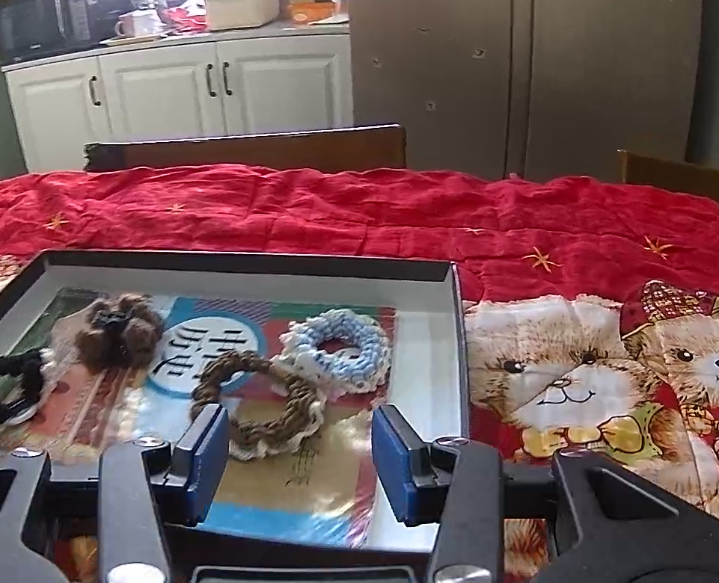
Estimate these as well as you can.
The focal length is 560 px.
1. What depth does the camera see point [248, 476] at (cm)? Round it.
The depth is 27 cm.
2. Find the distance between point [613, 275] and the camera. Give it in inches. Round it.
Looks like 16 in.
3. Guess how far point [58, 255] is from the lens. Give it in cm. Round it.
40 cm from the camera.
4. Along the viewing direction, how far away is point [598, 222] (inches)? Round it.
That's 20 in.
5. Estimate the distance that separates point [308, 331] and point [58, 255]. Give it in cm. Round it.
approx 22 cm
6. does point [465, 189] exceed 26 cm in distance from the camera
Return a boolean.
true
